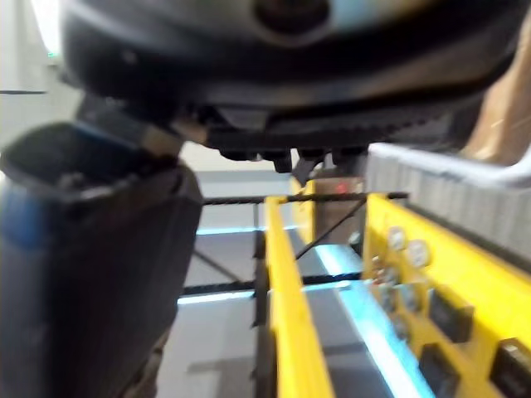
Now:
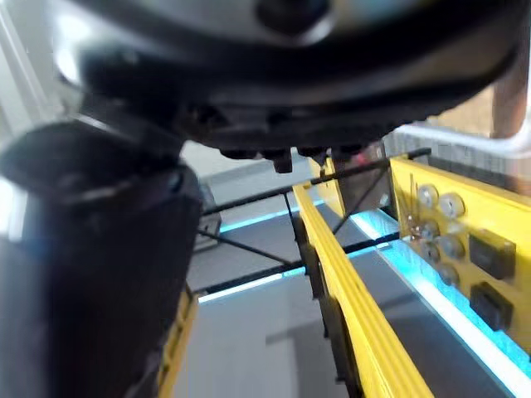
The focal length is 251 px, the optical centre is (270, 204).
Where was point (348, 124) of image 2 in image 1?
on the gripper
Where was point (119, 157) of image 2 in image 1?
on the gripper
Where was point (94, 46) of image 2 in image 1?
moved
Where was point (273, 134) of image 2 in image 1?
on the gripper
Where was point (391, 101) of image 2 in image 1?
on the gripper
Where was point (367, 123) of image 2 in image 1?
on the gripper
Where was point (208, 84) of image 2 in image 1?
on the gripper
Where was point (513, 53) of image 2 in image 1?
on the gripper
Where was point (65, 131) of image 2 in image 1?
on the gripper
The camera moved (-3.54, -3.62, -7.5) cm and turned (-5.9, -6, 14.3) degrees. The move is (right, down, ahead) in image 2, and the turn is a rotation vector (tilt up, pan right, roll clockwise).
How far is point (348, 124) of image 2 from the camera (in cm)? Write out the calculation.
Same point in image 1: it moves with the camera, so can't triangulate
Estimated depth ≈ 6.5 cm
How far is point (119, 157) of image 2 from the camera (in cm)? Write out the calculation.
Same point in image 1: it moves with the camera, so can't triangulate
Estimated depth ≈ 4.7 cm
